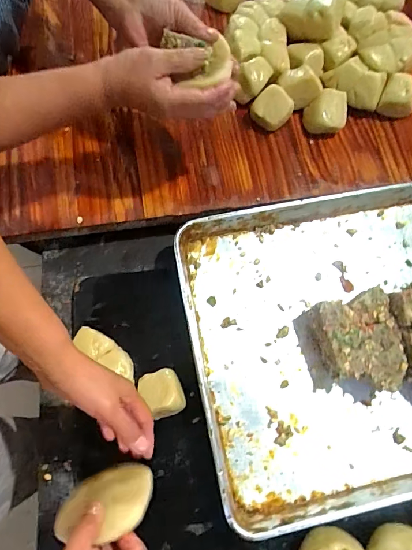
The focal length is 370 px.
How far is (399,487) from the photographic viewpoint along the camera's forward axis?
0.460m

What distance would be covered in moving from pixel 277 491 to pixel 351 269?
0.330 m

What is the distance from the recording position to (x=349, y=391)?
0.521 m

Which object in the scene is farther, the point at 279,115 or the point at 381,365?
the point at 279,115

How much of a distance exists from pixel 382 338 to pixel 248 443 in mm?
225

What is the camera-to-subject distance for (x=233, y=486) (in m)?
0.474

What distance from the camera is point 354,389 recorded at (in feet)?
1.715

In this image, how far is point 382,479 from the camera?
0.486 m

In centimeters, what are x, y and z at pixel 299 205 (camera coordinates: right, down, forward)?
(14.0, -10.4, 56.0)

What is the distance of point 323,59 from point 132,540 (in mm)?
713

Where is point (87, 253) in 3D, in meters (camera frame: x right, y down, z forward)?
(-0.183, -0.034, 0.580)

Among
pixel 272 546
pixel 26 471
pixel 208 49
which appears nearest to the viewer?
pixel 208 49

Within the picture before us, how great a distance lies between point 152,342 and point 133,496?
210 millimetres

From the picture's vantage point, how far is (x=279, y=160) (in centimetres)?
59.1

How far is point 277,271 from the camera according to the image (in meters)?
0.569

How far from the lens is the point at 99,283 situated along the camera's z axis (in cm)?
56.6

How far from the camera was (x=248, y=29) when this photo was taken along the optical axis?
60.6 centimetres

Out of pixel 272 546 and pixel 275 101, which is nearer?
pixel 272 546

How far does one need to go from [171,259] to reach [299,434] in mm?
303

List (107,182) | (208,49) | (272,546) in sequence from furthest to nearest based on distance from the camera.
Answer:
(107,182) > (272,546) > (208,49)

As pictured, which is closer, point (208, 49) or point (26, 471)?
point (208, 49)

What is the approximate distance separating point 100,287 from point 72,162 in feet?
0.661

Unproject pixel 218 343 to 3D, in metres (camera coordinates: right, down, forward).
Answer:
(0.018, 0.097, 0.531)
